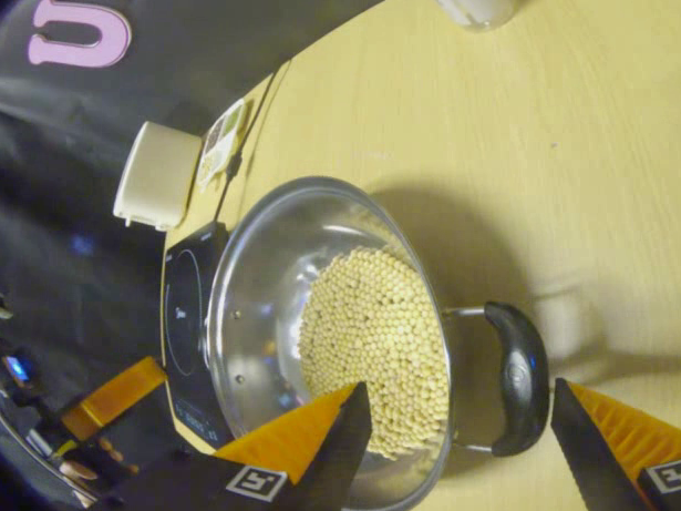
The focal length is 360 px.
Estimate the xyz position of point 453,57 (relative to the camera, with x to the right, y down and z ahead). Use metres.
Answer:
(0.089, -0.208, 0.269)

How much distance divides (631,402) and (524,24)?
1.111ft

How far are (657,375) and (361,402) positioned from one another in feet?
0.51

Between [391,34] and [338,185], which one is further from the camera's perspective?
[391,34]

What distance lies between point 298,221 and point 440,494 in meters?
0.27

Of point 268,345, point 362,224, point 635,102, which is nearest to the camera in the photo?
point 635,102

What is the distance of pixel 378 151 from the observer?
316 mm

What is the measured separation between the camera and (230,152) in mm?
576

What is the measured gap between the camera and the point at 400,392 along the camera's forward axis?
0.25 meters

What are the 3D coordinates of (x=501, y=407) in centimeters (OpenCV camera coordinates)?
(9.4, 11.2, 19.0)

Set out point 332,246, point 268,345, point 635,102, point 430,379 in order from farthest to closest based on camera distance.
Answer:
point 268,345
point 332,246
point 430,379
point 635,102

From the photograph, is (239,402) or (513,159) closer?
(513,159)

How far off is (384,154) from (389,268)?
120 mm

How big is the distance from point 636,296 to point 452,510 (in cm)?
22.6

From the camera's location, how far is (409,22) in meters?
0.33

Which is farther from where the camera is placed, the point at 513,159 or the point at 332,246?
the point at 332,246

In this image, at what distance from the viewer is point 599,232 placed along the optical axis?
16.1 centimetres

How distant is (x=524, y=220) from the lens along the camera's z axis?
0.20 meters

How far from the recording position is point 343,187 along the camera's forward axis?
21.0 cm

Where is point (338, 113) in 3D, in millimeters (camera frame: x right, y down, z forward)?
(-12, -182, 382)

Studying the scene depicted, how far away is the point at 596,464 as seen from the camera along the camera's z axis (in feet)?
0.22

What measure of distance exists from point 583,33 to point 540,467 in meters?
0.36

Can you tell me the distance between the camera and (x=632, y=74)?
0.479 ft
